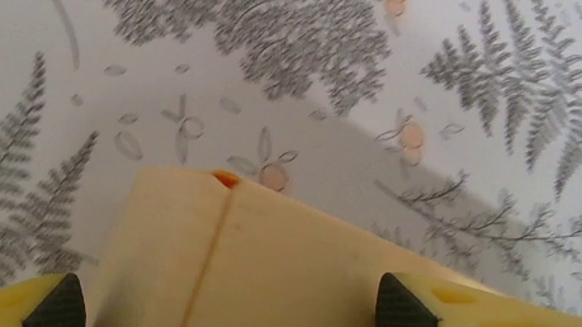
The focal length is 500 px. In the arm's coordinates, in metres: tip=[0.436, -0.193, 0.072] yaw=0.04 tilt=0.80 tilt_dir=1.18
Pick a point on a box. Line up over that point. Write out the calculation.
Box: pixel (230, 320)
Spot straight below the gripper: (230, 296)
Error right in the picture ≈ -0.005 m
Error up in the picture ≈ -0.003 m
Picture right, in the arm's axes = (cos(yaw), sin(yaw)) = (cos(0.04), sin(0.04)) = (0.999, 0.040)
Picture up, in the arm's axes = (-sin(yaw), cos(yaw)) = (-0.040, 0.999)
Move = error right × picture right + error up × picture up = -0.005 × (0.999, 0.040) + (-0.003) × (-0.040, 0.999) = (-0.005, -0.003) m
New position = tip + move = (0.436, -0.193) + (-0.005, -0.003) = (0.431, -0.196) m
Length of the move = √((-0.005)² + (-0.003)²) = 0.006 m
Lined up already (within 0.02 m)? 0.006 < 0.02, so yes
